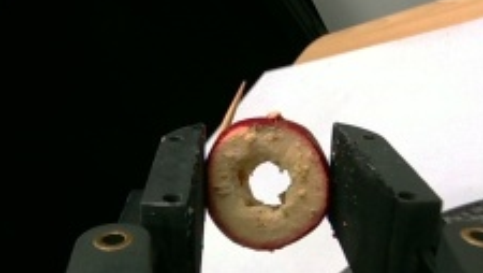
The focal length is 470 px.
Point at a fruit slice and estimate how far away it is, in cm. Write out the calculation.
Position in the image: (262, 140)
Endpoints: (210, 185), (327, 178)
Size in the image = sqrt((327 - 210)**2 + (185 - 178)**2) = 117 px
True size ~ 2.3 cm
Depth = focal length * true size / size in the image = 470 * 2.3 / 117 = 9.2 cm
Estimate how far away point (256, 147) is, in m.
0.091
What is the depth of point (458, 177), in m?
0.256
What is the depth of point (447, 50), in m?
0.365
